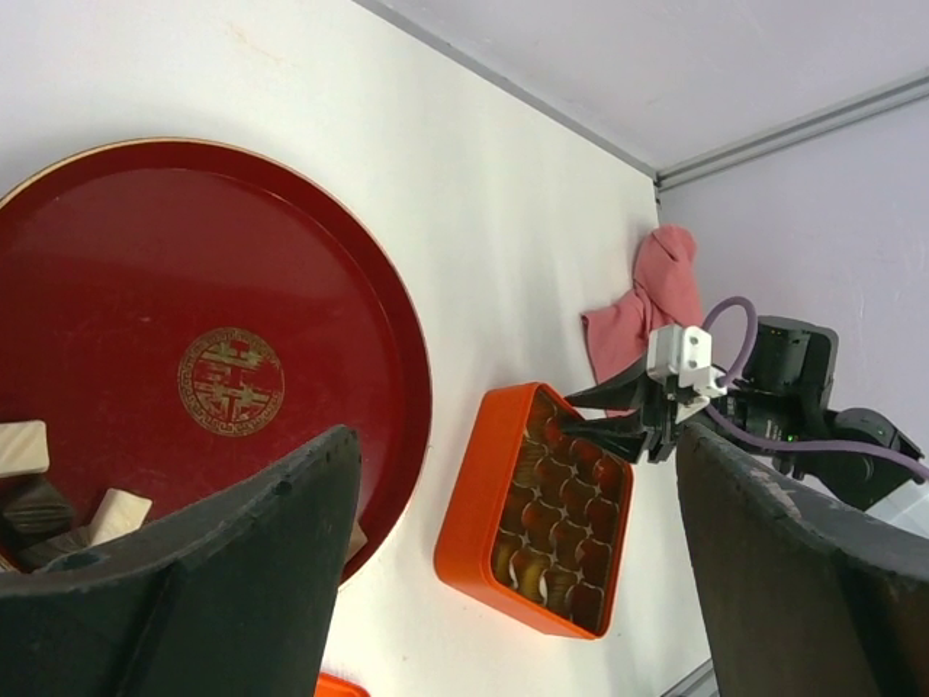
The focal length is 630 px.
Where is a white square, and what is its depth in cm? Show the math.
Pixel: (12, 443)
Edges: (10, 423), (13, 475)
Size in the image = sqrt((13 - 10)**2 + (475 - 423)**2) = 52 px
True size ~ 2.5 cm
Depth = focal length * true size / size in the image = 630 * 2.5 / 52 = 30.3 cm
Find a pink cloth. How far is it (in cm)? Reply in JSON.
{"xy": [661, 304], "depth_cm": 83.4}
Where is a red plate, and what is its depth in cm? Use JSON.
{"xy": [173, 312], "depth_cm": 37.8}
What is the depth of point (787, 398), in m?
0.52
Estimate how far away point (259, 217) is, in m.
0.43
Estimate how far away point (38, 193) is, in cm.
32.3
